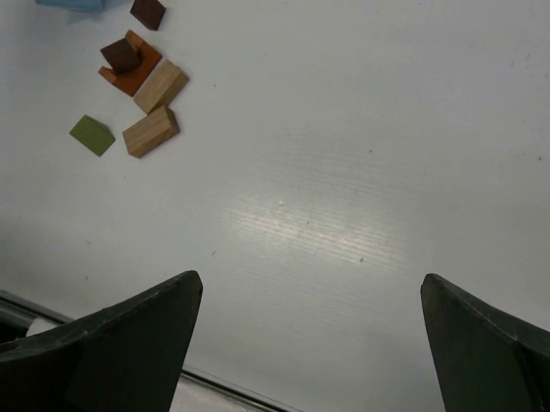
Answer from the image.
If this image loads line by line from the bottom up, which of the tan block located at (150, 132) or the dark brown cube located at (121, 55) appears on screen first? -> The tan block.
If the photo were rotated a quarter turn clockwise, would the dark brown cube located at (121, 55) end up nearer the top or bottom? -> Top.
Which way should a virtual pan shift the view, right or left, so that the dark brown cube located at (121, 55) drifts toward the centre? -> Left.
